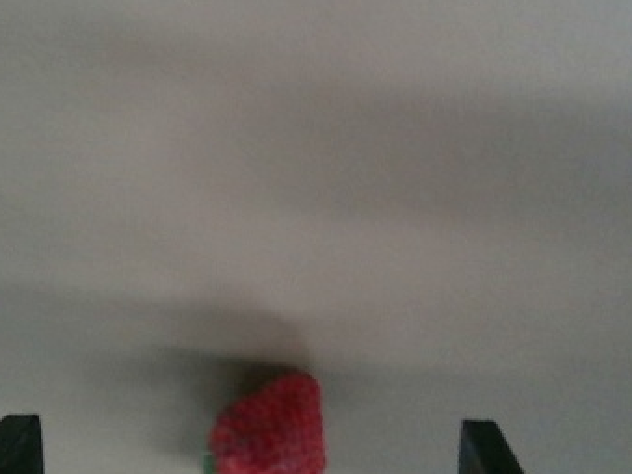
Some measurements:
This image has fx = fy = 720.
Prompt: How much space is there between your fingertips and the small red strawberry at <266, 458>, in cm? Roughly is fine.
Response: 3 centimeters

